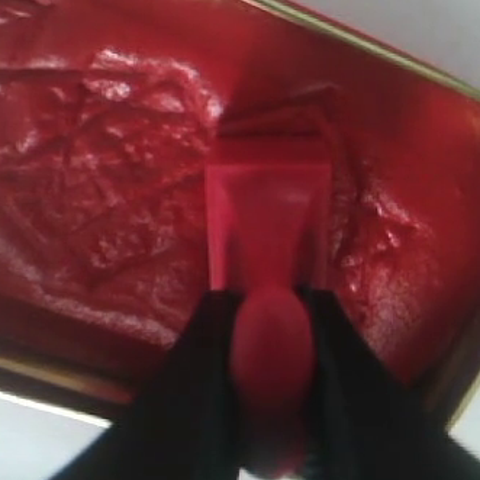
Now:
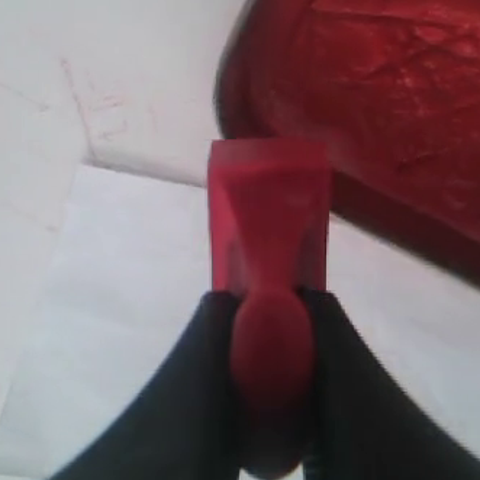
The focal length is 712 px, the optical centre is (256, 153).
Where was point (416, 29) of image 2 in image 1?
[86, 83]
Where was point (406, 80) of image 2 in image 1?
[86, 157]
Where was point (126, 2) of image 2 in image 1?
out of view
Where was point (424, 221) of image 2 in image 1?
[144, 348]
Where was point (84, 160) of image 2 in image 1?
out of view
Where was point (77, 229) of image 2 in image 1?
out of view
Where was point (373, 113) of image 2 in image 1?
[42, 210]
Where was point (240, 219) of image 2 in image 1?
moved
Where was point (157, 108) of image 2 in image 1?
out of view
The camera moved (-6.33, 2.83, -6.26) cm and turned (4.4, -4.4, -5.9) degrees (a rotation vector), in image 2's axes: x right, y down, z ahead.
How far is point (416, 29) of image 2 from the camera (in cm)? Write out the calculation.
Match in image 1: (86, 83)
Lens distortion: small
With the camera's turn undone = (86, 83) rotated by (-4.4, 4.4, 5.9) degrees = (149, 125)
Parallax in x = 149 - 416 = -267 px
Pixels from centre = 149 - 256 = -107 px
Depth = (focal length * move right - pixels from centre * move ahead) / parallax = (712 * (-6.33) - (-107) * (-6.26)) / (-267) = (-4506.96 - 669.82) / (-267) = -5176.78 / (-267) = 19.4 cm
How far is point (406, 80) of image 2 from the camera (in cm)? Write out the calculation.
Match in image 1: (86, 157)
Lens distortion: small
With the camera's turn undone = (86, 157) rotated by (-4.4, 4.4, 5.9) degrees = (140, 197)
Parallax in x = 140 - 406 = -266 px
Pixels from centre = 140 - 256 = -116 px
Depth = (focal length * move right - pixels from centre * move ahead) / parallax = (712 * (-6.33) - (-116) * (-6.26)) / (-266) = (-4506.96 - 726.16) / (-266) = -5233.12 / (-266) = 19.7 cm
